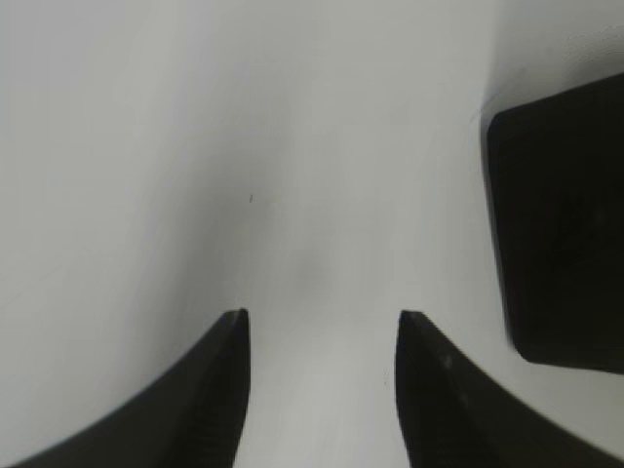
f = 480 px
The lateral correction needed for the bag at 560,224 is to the right.
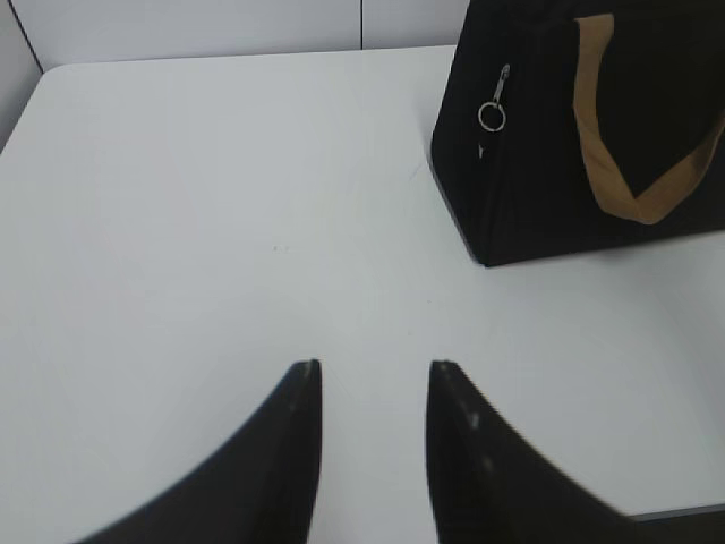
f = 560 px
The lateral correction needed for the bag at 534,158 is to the right.
